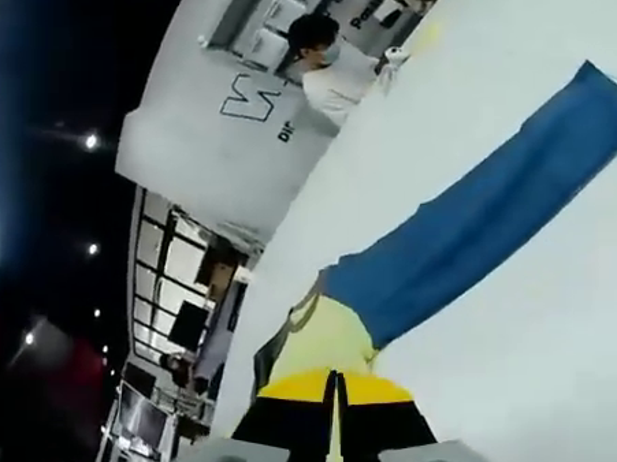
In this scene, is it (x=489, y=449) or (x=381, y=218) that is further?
(x=381, y=218)

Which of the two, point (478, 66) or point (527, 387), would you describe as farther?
point (478, 66)

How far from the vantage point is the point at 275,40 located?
175.1 cm

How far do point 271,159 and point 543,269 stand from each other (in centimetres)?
284.6

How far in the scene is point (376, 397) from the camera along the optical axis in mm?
83

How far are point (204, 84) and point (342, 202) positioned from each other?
2546 millimetres

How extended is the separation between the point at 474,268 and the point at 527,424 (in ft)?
0.416

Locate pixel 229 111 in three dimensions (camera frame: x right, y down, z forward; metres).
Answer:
(-0.792, -1.175, 2.596)

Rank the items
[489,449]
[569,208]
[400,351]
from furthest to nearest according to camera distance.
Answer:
[400,351] → [569,208] → [489,449]

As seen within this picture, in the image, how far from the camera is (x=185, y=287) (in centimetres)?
459.5

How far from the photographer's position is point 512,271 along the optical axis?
16.1 centimetres

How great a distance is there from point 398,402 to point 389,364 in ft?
0.585

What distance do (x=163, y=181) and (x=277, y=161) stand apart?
126.7 centimetres

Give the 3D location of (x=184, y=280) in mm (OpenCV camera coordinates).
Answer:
(-2112, 828, 4513)

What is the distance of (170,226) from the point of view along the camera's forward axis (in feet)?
13.015

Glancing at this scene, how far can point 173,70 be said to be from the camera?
2.340 m

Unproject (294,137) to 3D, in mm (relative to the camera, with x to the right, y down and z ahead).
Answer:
(-141, -921, 2735)

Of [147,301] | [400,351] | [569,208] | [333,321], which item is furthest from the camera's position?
[147,301]

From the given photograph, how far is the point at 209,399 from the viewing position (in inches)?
108.31

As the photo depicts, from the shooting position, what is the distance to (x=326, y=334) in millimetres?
374

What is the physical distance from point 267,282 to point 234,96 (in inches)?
86.94

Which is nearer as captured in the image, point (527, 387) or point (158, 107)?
point (527, 387)

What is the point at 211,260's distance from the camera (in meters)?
3.923
